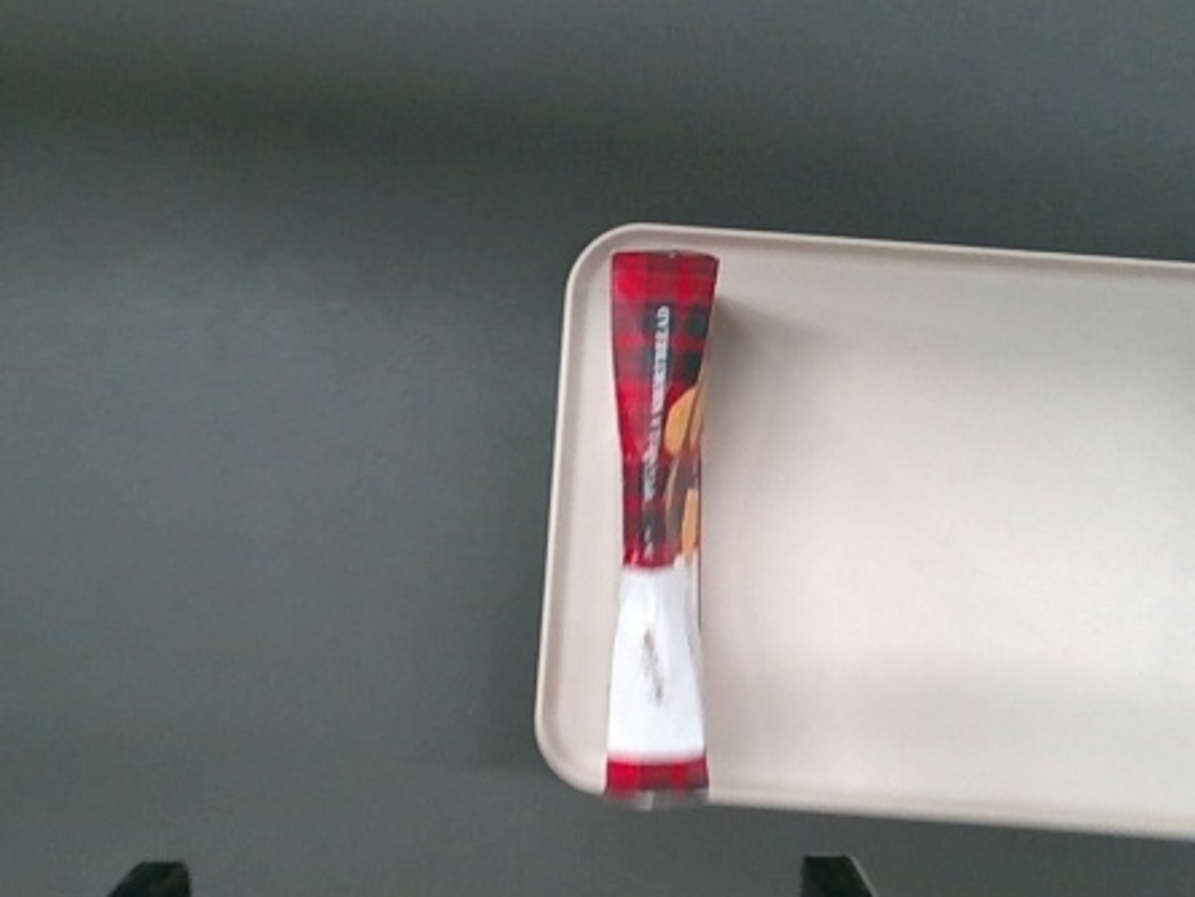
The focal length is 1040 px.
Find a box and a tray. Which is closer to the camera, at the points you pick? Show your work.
Box: pixel (659, 519), depth ≈ 38.3 cm
Tray: pixel (1043, 525), depth ≈ 47.4 cm
Compare the depths: 38.3 < 47.4
Closer to the camera: box
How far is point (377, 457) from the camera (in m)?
0.487
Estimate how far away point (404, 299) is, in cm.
48.2
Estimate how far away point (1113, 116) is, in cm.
46.2
